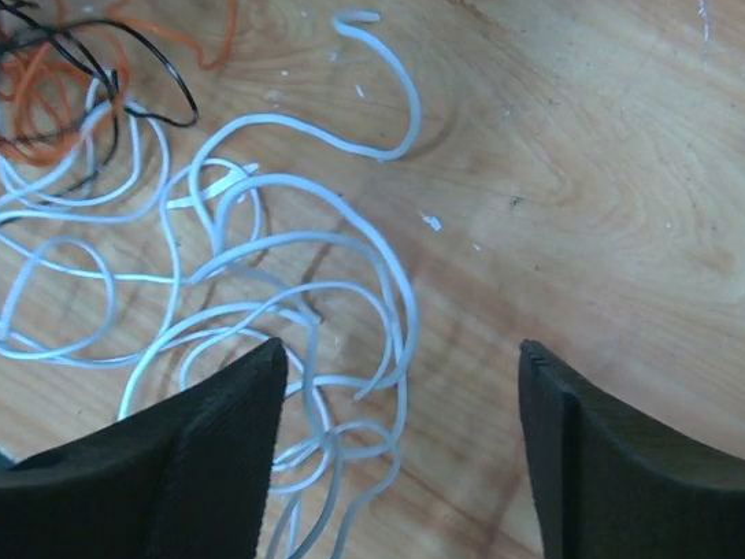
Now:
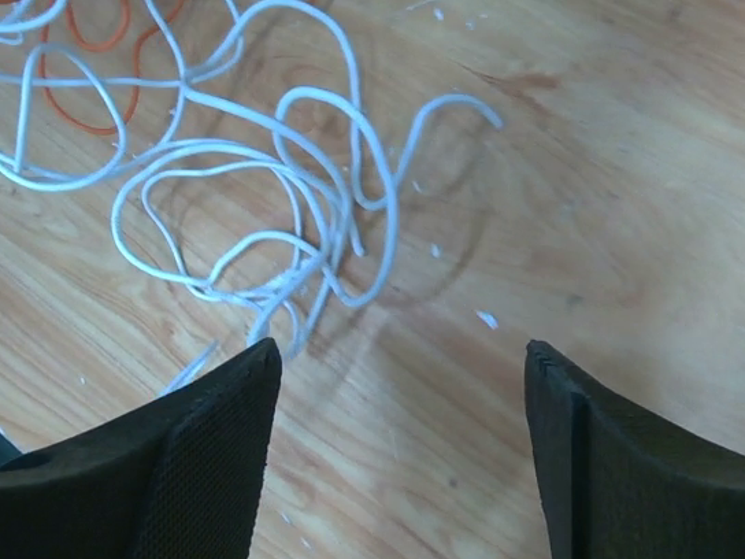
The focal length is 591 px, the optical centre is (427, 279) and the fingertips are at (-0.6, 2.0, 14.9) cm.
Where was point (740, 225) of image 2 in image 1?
[665, 130]
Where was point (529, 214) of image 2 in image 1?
[472, 119]
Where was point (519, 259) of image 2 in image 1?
[462, 163]
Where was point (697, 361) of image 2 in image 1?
[628, 256]
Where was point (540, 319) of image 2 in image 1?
[482, 220]
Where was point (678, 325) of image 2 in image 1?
[611, 223]
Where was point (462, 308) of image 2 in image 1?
[406, 211]
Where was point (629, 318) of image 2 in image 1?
[566, 217]
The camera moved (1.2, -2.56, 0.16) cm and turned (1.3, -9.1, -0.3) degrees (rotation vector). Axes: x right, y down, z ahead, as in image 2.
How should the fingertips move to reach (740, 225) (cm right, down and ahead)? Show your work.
Match in image 1: (665, 130)
Lens distortion: small
Without the rotation = (665, 130) rotated by (-1.3, 9.1, 0.3) degrees = (782, 134)
Shift in y = 134 - 225 = -91 px
Pixels from centre = 134 - 279 = -145 px
Depth = (focal length * move down - pixels from centre * move ahead) / shift = (591 * (-2.56) - (-145) * 0.16) / (-91) = (-1512.96 - (-23.2)) / (-91) = -1489.76 / (-91) = 16.4 cm
Right of the camera = (x - centre x) * depth / focal length = (740 - 427) * 16.4 / 591 = 8.7 cm
Down from the camera = (y - centre y) * depth / focal length = (225 - 279) * 16.4 / 591 = -1.5 cm
From the fingertips = (right, down, depth) - fingertips = (8.7, -1.5, 16.4) - (-0.6, 2.0, 14.9) = (9.3, -3.5, 1.5) cm
If I closed now, would that point be between the fingertips? no
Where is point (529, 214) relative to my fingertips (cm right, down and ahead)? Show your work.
Match in image 1: (472, 119)
Lens distortion: small
Without the rotation = (472, 119) rotated by (-1.3, 9.1, 0.3) degrees = (569, 130)
Shift in y = 130 - 214 = -84 px
Pixels from centre = 130 - 279 = -149 px
Depth = (focal length * move down - pixels from centre * move ahead) / shift = (591 * (-2.56) - (-149) * 0.16) / (-84) = (-1512.96 - (-23.84)) / (-84) = -1489.12 / (-84) = 17.7 cm
Right of the camera = (x - centre x) * depth / focal length = (529 - 427) * 17.7 / 591 = 3.1 cm
Down from the camera = (y - centre y) * depth / focal length = (214 - 279) * 17.7 / 591 = -1.9 cm
From the fingertips = (right, down, depth) - fingertips = (3.1, -1.9, 17.7) - (-0.6, 2.0, 14.9) = (3.7, -3.9, 2.8) cm
If I closed now, would that point be between the fingertips? no
